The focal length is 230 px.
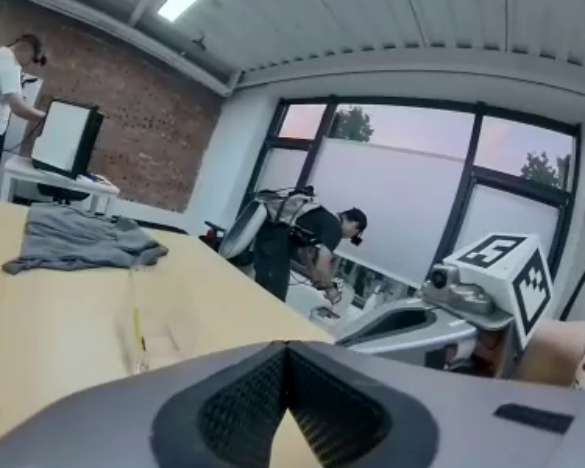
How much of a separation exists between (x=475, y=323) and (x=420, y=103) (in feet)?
9.042

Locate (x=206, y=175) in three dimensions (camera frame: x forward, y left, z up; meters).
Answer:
(3.780, 1.452, 0.993)

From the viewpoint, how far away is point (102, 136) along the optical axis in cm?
261.2

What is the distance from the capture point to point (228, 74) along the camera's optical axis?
11.326ft

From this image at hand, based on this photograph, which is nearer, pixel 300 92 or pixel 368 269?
pixel 368 269

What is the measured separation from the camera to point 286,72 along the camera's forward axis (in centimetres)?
281.8

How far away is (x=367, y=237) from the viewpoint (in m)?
2.368

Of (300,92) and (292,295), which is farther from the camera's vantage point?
(300,92)

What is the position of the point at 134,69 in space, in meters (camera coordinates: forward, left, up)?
(2.580, 2.267, 2.382)

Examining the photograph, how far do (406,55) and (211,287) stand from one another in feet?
8.572

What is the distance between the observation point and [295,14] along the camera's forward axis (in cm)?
186.3

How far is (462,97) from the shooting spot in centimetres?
181.9

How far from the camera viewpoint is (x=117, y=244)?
23.15 inches

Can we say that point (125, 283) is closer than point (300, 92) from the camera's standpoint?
Yes

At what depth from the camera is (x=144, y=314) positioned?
0.336m

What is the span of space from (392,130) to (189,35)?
3.007 metres

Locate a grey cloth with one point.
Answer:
(83,239)

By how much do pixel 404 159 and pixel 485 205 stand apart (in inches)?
35.01
